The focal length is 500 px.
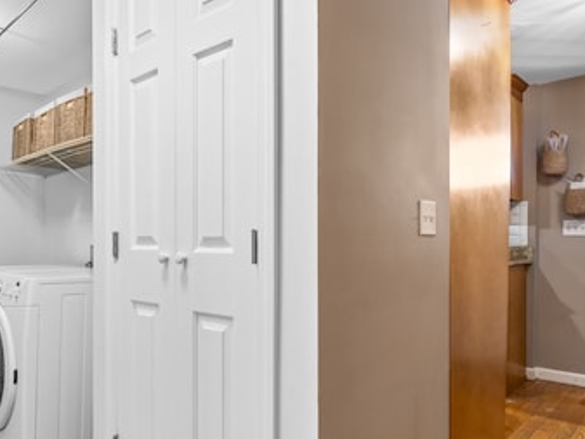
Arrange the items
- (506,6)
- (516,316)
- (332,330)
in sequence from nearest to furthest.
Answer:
1. (332,330)
2. (506,6)
3. (516,316)

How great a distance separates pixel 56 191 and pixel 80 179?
0.46 meters

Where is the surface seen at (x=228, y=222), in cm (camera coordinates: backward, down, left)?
(-145, 1, 19)

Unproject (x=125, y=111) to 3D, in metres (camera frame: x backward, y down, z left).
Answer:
(-1.86, -0.39, 0.62)

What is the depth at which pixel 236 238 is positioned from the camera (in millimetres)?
1424

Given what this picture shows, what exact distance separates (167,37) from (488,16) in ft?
4.65

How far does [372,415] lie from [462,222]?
0.91 meters

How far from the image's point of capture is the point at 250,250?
1.38m

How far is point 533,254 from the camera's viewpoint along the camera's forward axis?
3.98 meters

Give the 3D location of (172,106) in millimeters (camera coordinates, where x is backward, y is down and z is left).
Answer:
(-1654, -366, 396)

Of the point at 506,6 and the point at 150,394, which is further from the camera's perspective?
the point at 506,6

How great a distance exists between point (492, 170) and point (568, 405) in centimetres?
197

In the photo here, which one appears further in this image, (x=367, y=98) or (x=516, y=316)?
(x=516, y=316)

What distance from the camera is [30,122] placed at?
3.24m

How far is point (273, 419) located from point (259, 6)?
3.61 feet

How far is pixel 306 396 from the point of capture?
1244 mm

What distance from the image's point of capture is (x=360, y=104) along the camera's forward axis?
139 cm

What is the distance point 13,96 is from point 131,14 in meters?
2.56

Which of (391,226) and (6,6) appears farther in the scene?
(6,6)

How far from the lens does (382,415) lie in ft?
4.77

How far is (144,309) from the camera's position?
1.73m

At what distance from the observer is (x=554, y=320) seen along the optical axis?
389 centimetres

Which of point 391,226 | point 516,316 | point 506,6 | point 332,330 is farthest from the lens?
point 516,316
